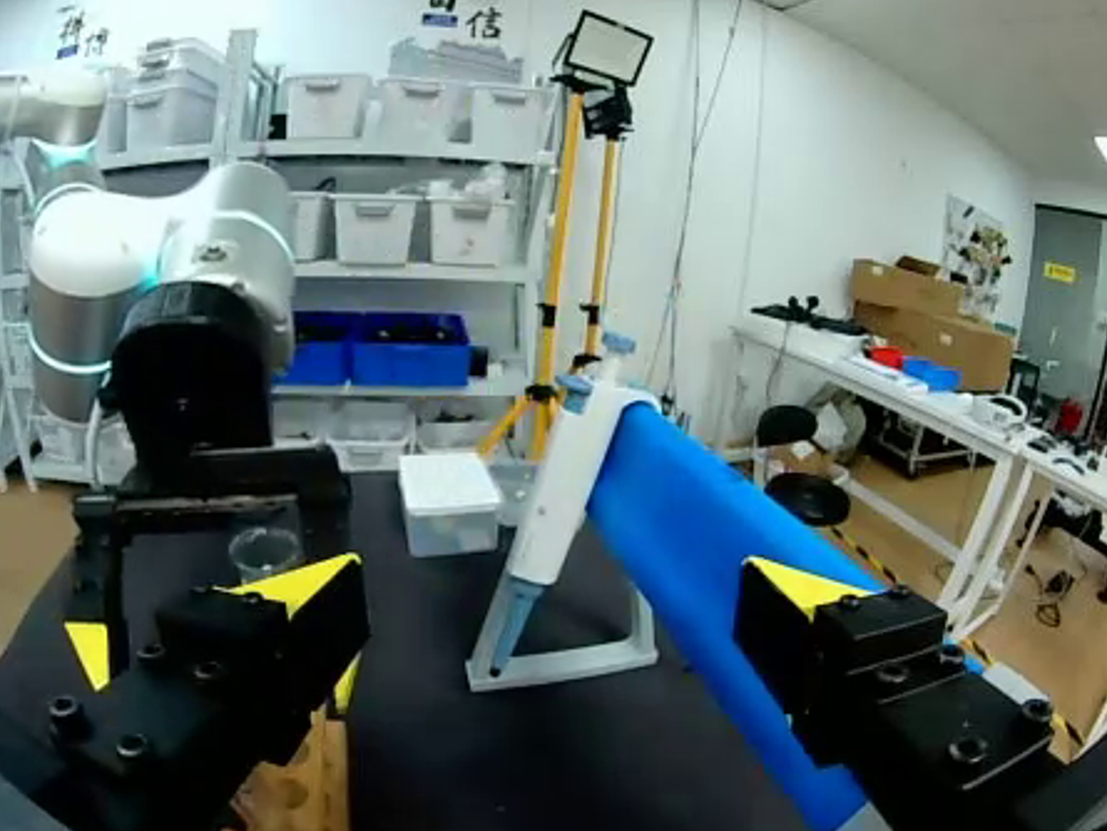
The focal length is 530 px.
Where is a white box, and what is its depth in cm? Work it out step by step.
Pixel: (449, 488)
Endpoints: (403, 507), (500, 501)
Apparent span = √((500 − 403)² + (507 − 501)²) = 97 px
Real span ≈ 10.4 cm
Distance from the camera = focal length × real span ÷ apparent span = 530 × 10.4 ÷ 97 = 56.8 cm
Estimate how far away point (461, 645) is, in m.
0.42
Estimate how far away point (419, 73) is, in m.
1.96
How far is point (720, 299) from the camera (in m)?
2.71
